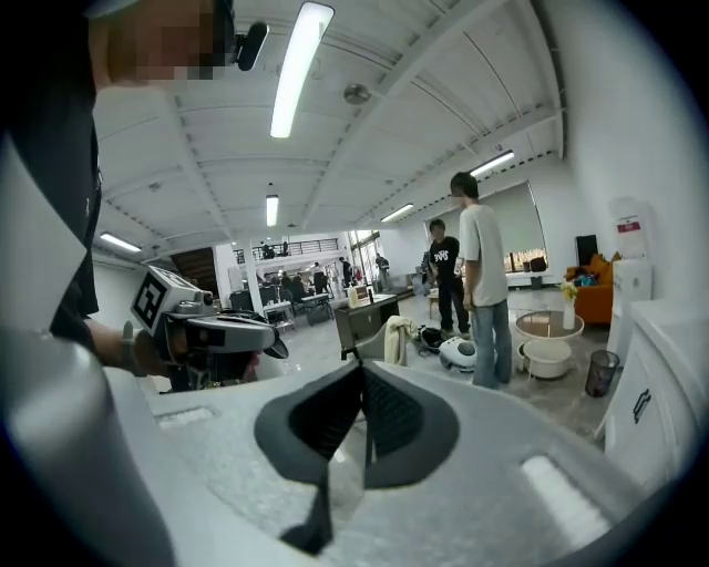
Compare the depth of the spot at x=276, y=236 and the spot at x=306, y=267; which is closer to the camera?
The spot at x=276, y=236
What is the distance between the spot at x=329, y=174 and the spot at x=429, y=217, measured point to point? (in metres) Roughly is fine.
3.6 m
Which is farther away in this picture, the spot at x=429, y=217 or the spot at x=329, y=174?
The spot at x=429, y=217
